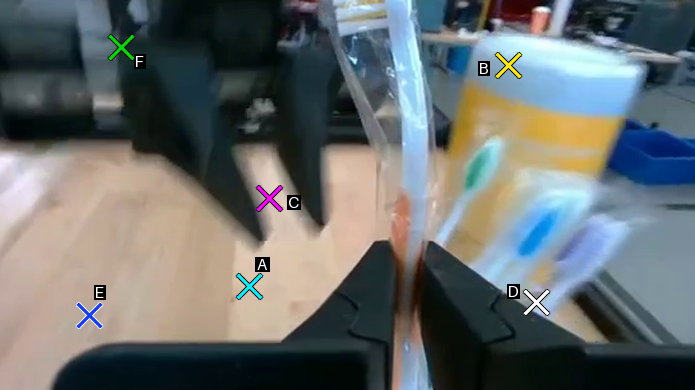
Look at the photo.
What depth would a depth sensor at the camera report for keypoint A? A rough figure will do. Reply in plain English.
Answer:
About 0.35 meters from the camera.
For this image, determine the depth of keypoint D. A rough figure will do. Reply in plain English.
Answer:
I'd say 0.19 meters.
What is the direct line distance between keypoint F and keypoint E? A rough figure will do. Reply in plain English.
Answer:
My estimate is 0.24 meters.
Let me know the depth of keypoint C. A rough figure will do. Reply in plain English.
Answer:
Roughly 0.47 meters from the viewpoint.
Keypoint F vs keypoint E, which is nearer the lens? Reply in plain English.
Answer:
Pretty sure it's keypoint F.
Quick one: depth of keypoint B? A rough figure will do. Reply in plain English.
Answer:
Somewhere near 0.24 meters.
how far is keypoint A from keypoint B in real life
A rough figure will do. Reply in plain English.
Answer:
~0.26 meters
